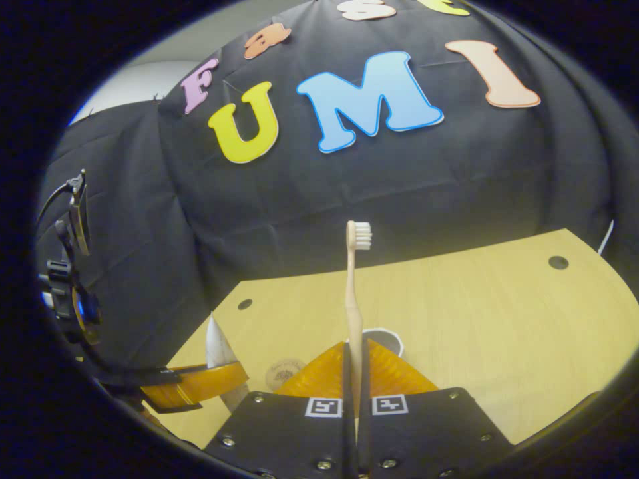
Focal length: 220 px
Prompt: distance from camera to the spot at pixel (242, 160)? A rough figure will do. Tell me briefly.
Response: The camera sees the spot at pixel (242, 160) at a depth of 69 cm.

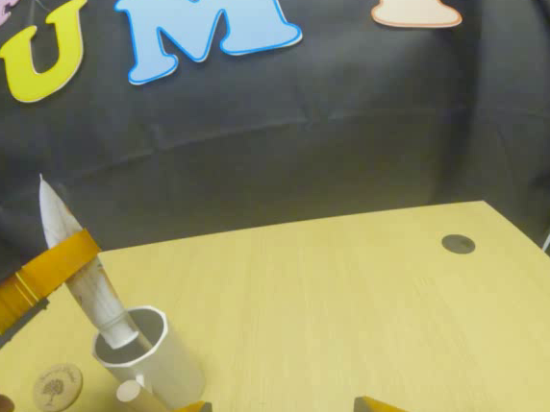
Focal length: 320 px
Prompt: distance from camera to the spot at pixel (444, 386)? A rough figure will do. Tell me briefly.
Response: The camera sees the spot at pixel (444, 386) at a depth of 20 cm.

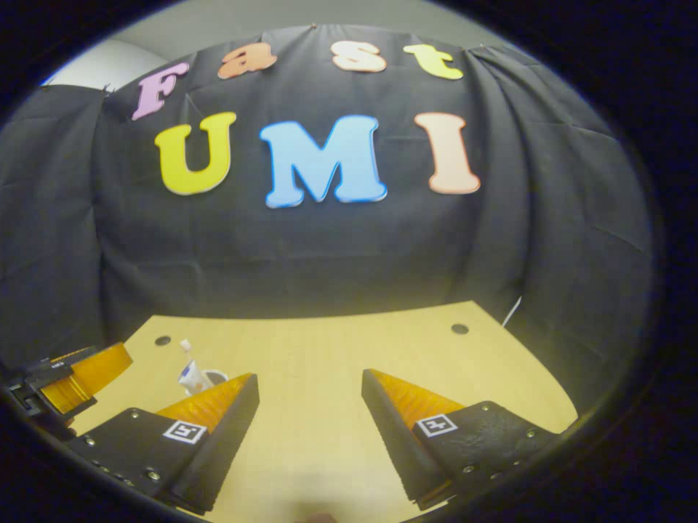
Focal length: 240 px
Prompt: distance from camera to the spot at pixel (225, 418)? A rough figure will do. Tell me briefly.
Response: The camera sees the spot at pixel (225, 418) at a depth of 8 cm.

